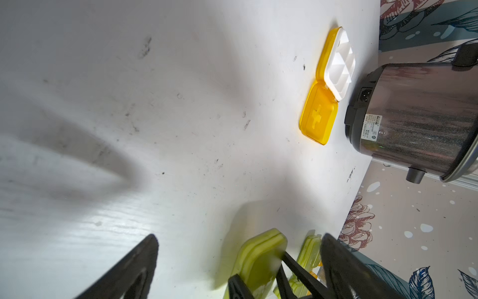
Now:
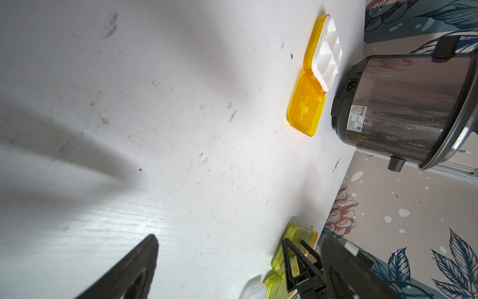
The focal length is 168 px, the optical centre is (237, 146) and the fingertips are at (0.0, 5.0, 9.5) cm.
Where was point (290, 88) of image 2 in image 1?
[302, 97]
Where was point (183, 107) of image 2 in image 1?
[202, 116]
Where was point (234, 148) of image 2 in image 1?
[247, 155]
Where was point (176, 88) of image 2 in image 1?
[197, 100]
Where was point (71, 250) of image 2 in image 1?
[103, 243]
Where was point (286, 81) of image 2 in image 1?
[299, 91]
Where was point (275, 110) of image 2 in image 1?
[287, 119]
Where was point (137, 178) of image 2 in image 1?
[160, 180]
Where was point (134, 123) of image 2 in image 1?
[160, 131]
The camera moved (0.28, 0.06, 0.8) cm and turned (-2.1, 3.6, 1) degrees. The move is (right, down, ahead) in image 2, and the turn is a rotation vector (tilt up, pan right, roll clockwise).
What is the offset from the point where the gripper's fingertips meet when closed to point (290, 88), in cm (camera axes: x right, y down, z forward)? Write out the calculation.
Same point in image 1: (302, 97)
Lens distortion: small
Corrected for the turn = (302, 97) rotated by (2.1, -3.6, -1) degrees = (290, 90)
Disparity in y = 90 − 88 = 2 px, too small to triangulate
Depth ≈ 21.7 cm
Right of the camera ≈ 6.8 cm
Down from the camera ≈ -7.0 cm
Offset = (right, down, depth) − fingertips = (6.8, -7.0, 21.7) − (0.0, 5.0, 9.5) = (6.8, -12.0, 12.2) cm
Would the fingertips close on that exact spot? no
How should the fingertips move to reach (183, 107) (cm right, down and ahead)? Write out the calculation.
Same point in image 1: (202, 116)
Lens distortion: small
Corrected for the turn = (202, 116) rotated by (2.1, -3.6, -1) degrees = (190, 110)
Disparity in x = 190 − 183 = 7 px, too small to triangulate
Depth ≈ 11.8 cm
Right of the camera = (x − centre x) × depth ÷ focal length = (183 − 237) × 11.8 ÷ 168 = -3.8 cm
Down from the camera = (y − centre y) × depth ÷ focal length = (107 − 146) × 11.8 ÷ 168 = -2.7 cm
Offset = (right, down, depth) − fingertips = (-3.8, -2.7, 11.8) − (0.0, 5.0, 9.5) = (-3.8, -7.7, 2.3) cm
Would the fingertips close on that exact spot? no
